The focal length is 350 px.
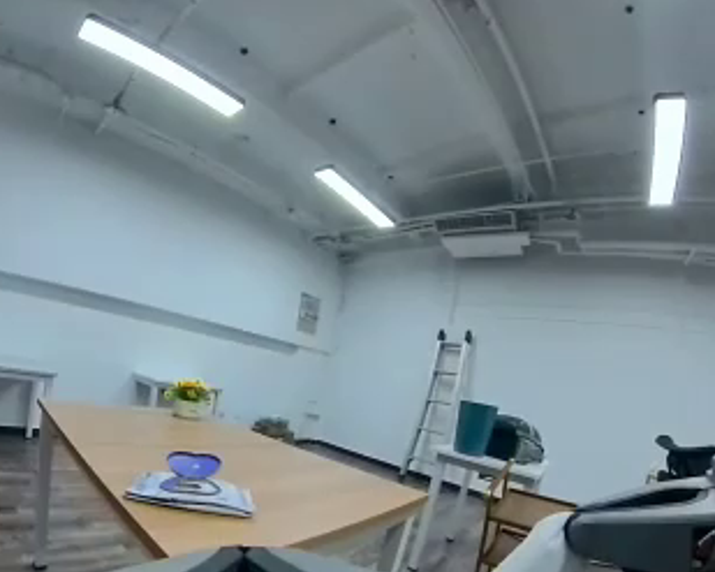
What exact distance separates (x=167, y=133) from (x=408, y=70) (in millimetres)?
2151

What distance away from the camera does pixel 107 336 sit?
2740 millimetres

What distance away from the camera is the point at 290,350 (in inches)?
187.58

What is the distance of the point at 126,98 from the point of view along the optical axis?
8.659 feet

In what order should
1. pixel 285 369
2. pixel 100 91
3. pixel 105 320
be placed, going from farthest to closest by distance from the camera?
pixel 285 369
pixel 105 320
pixel 100 91

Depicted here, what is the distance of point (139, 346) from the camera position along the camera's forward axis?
300.5 cm

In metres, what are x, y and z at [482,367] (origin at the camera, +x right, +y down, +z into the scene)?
(1.524, 0.909, 4.242)

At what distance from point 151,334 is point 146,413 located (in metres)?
2.35

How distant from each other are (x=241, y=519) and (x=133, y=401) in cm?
325.1

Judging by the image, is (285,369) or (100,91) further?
(285,369)

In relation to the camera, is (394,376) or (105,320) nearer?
(105,320)

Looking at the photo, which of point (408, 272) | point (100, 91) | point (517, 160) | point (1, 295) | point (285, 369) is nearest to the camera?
point (1, 295)

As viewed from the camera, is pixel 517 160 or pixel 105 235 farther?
pixel 517 160

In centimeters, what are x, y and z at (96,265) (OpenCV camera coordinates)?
(-233.6, -31.6, 265.5)

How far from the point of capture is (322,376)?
5.27 m

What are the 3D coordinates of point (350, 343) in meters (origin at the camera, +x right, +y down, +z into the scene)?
(-0.086, 0.849, 5.257)

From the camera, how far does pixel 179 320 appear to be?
3.42 meters

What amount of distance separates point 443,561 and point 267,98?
12.092ft

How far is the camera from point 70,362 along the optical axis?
239.8 centimetres

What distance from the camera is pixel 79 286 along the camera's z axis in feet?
8.23

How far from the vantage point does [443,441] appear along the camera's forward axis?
4.05 meters

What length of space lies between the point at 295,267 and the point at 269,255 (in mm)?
489

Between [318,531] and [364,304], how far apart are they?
4.92m
